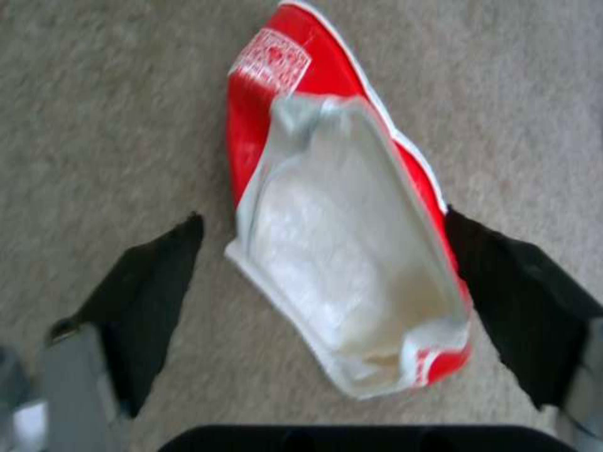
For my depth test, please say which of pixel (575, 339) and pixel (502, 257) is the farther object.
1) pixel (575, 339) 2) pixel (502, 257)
2)
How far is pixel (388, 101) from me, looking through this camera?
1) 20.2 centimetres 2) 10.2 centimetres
1)
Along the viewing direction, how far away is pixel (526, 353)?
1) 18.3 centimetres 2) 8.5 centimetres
2)
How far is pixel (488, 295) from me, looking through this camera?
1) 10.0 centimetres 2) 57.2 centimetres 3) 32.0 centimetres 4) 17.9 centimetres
1)
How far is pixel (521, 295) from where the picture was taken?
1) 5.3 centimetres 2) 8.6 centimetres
2)
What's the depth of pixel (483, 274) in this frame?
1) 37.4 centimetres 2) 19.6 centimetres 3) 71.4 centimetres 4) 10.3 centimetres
4)
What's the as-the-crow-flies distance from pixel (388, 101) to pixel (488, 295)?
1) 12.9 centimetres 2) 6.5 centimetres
1)
